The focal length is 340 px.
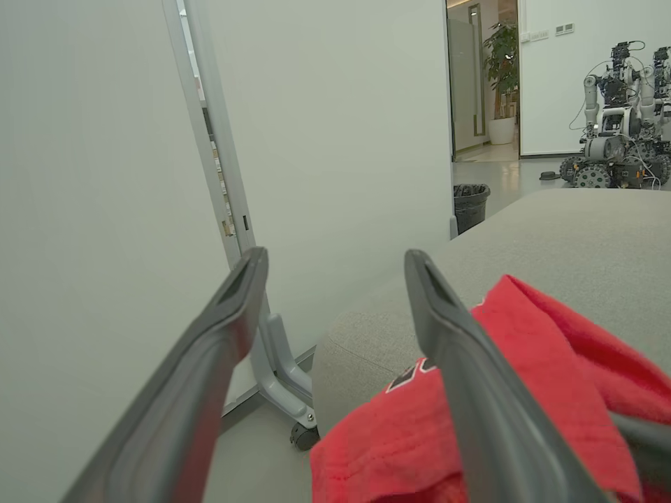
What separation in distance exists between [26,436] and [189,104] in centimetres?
64.8

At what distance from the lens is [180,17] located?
24.32 inches

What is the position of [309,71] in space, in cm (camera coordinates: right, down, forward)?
(-6.3, -45.1, 84.0)

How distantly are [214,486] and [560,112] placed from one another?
428.1 centimetres

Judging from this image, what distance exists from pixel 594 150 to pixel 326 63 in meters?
2.120

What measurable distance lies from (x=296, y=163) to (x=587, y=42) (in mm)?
3817

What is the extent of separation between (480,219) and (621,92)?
176.5 centimetres

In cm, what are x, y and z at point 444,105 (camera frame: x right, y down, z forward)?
(41.4, -55.7, 129.2)

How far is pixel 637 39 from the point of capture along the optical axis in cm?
287.7

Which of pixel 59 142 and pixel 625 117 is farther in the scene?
pixel 625 117

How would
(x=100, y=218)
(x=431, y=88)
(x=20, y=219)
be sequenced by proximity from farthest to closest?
(x=431, y=88)
(x=100, y=218)
(x=20, y=219)

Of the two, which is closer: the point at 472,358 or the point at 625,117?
the point at 472,358

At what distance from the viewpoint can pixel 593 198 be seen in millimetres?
961

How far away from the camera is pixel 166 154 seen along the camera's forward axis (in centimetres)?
63.9

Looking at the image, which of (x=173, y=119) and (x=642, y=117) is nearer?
(x=173, y=119)

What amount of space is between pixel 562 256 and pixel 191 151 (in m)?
0.739

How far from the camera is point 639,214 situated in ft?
2.631

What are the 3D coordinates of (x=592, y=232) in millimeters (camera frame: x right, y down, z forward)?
(542, -39, 723)

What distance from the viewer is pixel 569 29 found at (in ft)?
10.492

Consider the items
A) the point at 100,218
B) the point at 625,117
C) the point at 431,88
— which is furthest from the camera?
the point at 625,117

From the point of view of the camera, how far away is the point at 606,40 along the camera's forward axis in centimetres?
303.3

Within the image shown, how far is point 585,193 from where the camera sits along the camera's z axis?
3.383 ft

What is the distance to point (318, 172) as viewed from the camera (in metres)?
0.902
